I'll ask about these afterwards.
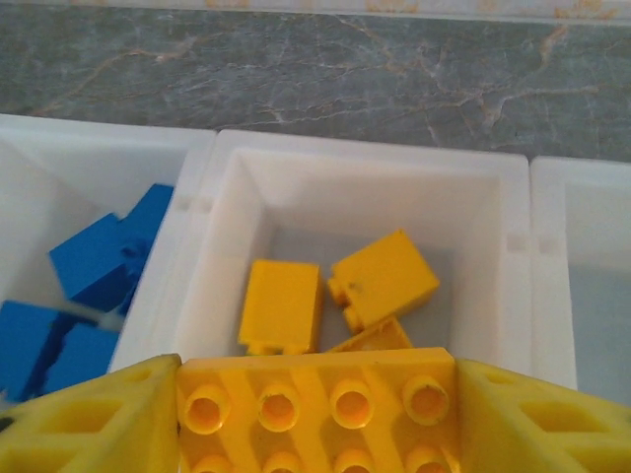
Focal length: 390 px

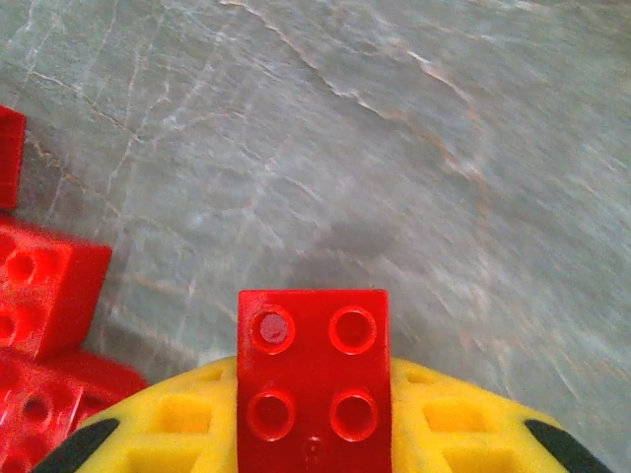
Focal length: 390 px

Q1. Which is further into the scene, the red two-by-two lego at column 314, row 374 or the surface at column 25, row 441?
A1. That's the surface at column 25, row 441.

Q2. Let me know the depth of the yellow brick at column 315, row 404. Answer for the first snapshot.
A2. About 82 millimeters from the camera.

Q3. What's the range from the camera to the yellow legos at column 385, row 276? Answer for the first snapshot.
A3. Somewhere near 172 millimeters.

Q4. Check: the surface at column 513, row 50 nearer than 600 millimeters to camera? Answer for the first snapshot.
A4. Yes

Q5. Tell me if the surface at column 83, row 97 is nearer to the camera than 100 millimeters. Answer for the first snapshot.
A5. No

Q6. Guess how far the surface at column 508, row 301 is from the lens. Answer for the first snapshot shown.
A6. 121 millimeters from the camera.

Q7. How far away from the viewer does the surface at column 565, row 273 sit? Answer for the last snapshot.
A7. 111 millimeters from the camera.

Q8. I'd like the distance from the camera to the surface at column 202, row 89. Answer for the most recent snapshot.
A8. Roughly 123 millimeters.

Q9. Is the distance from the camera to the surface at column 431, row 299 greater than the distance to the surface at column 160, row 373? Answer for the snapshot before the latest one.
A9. Yes

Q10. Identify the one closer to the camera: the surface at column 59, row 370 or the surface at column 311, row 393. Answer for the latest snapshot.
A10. The surface at column 311, row 393 is closer to the camera.

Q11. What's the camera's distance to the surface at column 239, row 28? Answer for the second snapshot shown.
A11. 123 millimeters or so.

